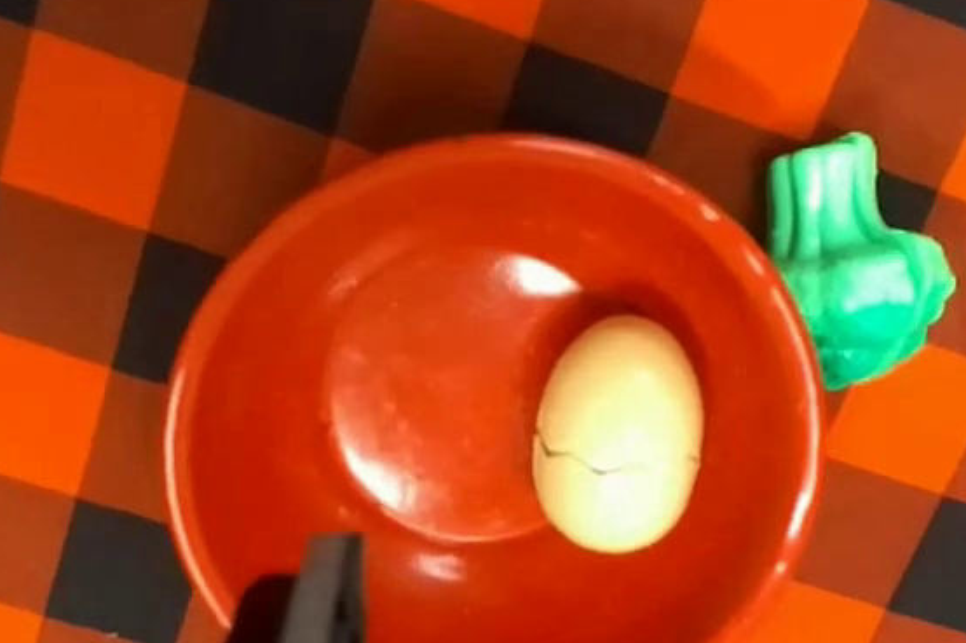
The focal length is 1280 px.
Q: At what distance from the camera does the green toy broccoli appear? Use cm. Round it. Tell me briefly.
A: It's about 31cm away.
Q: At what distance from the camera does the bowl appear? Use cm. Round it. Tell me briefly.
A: It's about 37cm away.
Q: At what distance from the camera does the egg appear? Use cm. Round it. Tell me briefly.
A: It's about 33cm away.
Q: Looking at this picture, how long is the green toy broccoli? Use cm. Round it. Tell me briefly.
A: Around 6cm long.
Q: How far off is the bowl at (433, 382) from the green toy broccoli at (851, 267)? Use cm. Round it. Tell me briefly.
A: It comes to 12cm.
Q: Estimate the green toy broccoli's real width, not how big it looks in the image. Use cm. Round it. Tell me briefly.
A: Close to 3cm.
